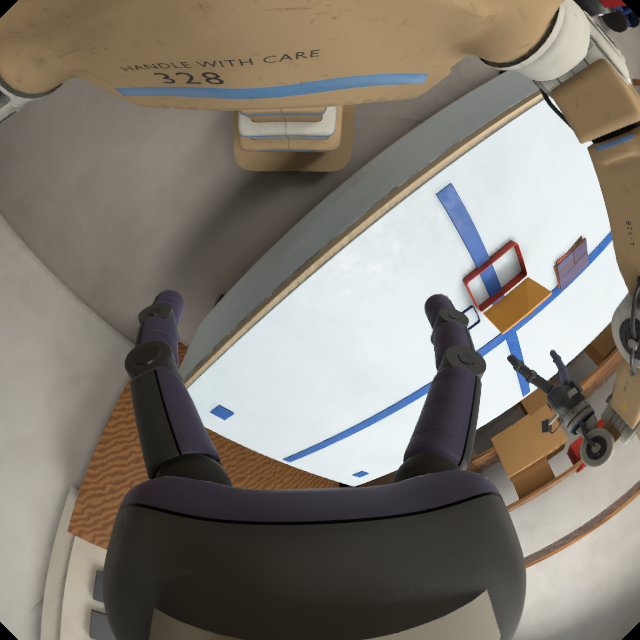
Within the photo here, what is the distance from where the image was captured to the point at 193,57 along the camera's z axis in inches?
4.56

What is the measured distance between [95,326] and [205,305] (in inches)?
38.26

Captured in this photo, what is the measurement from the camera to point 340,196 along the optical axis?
34.58 inches

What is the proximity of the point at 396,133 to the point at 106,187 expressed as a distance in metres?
1.651

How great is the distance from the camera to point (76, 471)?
85.5cm

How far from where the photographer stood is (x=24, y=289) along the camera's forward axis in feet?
3.368

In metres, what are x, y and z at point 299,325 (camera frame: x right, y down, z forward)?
(-0.055, 0.015, 0.708)

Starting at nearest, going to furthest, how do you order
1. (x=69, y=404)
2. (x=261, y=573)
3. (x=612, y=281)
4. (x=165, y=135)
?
(x=261, y=573), (x=612, y=281), (x=165, y=135), (x=69, y=404)

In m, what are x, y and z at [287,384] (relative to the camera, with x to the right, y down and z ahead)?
(-0.106, 0.210, 0.840)

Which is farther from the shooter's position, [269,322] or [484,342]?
[484,342]

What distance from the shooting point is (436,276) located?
643 mm

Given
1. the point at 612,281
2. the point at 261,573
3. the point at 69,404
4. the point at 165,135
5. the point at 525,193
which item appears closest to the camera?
the point at 261,573

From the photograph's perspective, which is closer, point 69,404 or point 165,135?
point 165,135

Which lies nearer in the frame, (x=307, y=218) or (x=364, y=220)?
(x=364, y=220)

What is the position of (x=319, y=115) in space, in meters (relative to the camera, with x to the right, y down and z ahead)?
(-0.001, -0.447, 0.459)

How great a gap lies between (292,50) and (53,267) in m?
2.343

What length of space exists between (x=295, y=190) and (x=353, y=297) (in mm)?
846

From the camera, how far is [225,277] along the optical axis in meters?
1.481

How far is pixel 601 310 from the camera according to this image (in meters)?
0.761

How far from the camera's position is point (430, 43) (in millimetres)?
115

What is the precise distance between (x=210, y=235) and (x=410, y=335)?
1.163m

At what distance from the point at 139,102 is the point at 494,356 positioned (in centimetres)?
118.0

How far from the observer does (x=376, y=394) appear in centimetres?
89.8
